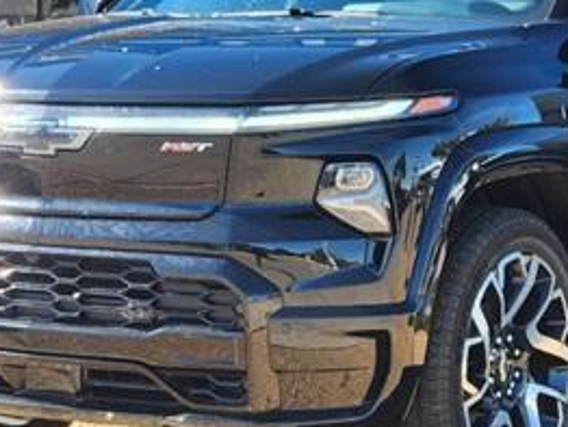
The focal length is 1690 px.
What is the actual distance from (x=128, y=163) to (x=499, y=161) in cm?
100

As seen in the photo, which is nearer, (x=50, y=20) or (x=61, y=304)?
(x=61, y=304)

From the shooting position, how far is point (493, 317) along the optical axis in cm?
471

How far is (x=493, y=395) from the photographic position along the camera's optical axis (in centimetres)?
474

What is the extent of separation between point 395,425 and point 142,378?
26.4 inches

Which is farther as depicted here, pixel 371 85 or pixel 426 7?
pixel 426 7

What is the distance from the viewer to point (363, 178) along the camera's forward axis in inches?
170

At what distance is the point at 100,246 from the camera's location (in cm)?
440

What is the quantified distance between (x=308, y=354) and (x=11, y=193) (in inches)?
36.9

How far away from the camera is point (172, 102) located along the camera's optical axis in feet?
14.4

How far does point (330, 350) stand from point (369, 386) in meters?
0.15

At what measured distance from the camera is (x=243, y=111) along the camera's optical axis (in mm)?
4336

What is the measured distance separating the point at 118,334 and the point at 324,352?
534 mm

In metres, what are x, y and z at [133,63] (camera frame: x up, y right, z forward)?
(0.40, -0.41, 4.58)

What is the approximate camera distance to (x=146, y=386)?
14.6ft

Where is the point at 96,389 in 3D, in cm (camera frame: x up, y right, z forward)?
(-46, -49, 452)

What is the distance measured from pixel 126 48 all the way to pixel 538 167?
3.96ft

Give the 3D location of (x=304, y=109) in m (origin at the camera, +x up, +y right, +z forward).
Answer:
(0.27, 0.05, 4.33)

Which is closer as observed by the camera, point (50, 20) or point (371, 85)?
point (371, 85)

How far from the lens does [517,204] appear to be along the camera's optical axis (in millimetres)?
4947

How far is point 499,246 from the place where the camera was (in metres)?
4.63
